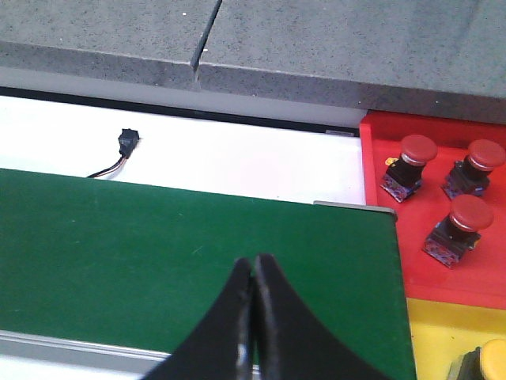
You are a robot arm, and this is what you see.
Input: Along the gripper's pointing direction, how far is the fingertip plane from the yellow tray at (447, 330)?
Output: 19.8 cm
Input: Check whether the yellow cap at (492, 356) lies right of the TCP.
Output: Yes
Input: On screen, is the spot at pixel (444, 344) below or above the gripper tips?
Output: Below
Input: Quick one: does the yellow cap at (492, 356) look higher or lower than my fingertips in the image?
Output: Lower
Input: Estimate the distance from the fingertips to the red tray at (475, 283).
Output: 36.5 cm
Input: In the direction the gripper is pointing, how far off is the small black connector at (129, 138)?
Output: 38.1 cm
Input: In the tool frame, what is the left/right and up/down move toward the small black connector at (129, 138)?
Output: Left by 15.9 cm / down by 5.1 cm
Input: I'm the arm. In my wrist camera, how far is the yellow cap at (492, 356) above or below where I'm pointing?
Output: Down by 11.5 cm
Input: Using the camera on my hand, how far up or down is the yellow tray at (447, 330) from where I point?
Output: Down by 18.8 cm
